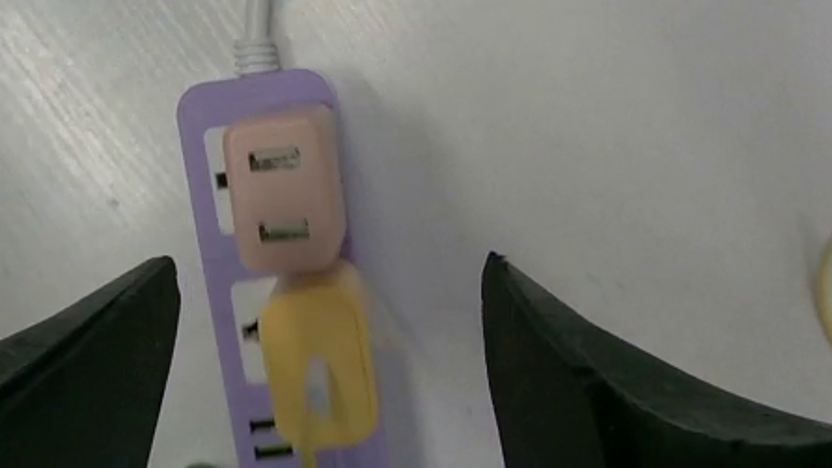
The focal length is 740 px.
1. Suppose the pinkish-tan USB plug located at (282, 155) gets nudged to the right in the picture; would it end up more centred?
Yes.
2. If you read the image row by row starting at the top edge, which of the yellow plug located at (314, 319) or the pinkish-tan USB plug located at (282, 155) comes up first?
The pinkish-tan USB plug.
